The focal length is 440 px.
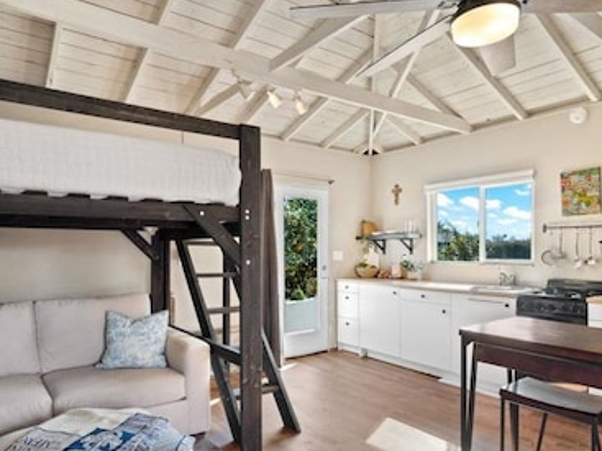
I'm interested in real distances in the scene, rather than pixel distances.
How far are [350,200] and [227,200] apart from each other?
335 cm

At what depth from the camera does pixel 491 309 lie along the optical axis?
12.8ft

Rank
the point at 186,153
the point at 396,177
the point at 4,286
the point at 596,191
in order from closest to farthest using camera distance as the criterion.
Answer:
the point at 186,153
the point at 4,286
the point at 596,191
the point at 396,177

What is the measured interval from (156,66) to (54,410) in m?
2.78

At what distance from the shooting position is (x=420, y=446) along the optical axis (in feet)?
9.22

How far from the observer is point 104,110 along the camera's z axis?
7.43 ft

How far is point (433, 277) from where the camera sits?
522 cm

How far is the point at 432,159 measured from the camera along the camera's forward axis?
5326 millimetres

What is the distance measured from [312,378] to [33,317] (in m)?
2.56

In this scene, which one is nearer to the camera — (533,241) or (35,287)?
(35,287)

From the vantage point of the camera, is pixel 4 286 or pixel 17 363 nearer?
pixel 17 363

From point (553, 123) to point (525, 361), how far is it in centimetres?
319

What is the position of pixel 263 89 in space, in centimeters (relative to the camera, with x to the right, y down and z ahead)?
(-36, -127, 417)

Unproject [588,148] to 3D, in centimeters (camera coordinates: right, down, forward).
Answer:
(259, -68, 406)

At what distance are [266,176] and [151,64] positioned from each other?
1.54 metres

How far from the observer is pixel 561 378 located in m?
1.82

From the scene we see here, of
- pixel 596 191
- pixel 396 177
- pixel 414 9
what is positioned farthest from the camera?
pixel 396 177

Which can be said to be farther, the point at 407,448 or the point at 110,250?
the point at 110,250

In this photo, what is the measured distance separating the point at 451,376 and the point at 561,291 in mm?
1262

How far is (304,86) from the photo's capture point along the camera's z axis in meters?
3.65

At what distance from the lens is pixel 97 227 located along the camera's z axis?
3529 millimetres

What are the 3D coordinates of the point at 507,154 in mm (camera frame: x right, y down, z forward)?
(2135, -717, 4631)

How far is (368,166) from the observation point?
237 inches
